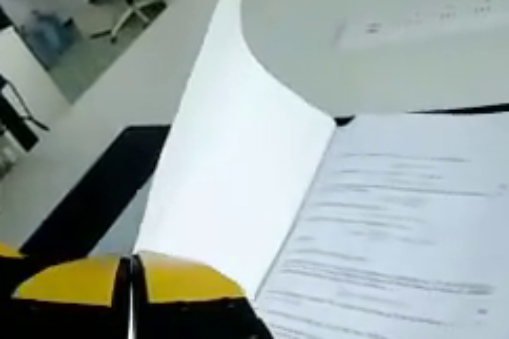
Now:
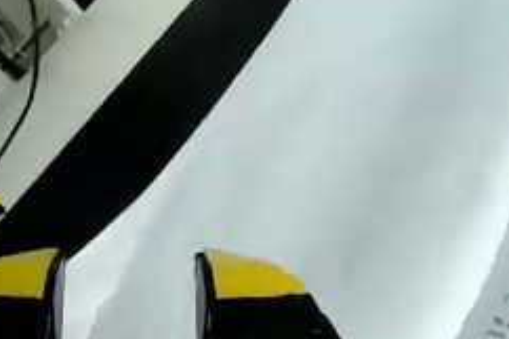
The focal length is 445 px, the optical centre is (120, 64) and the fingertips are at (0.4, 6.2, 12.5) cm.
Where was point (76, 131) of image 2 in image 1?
[25, 242]
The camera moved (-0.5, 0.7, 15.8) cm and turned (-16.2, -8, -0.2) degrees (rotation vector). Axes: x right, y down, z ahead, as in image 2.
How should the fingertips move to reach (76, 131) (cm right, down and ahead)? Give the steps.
Same point in image 1: (25, 242)
Lens distortion: too large to triangulate
Estimated depth: about 34.7 cm
Right of the camera = (x - centre x) * depth / focal length = (76 - 120) * 34.7 / 445 = -3.4 cm
Down from the camera = (y - centre y) * depth / focal length = (131 - 64) * 34.7 / 445 = 5.2 cm
Offset = (right, down, depth) - fingertips = (-3.4, 5.2, 34.7) - (0.4, 6.2, 12.5) = (-3.8, -1.0, 22.2) cm
Would closing now pinch that exact spot? no
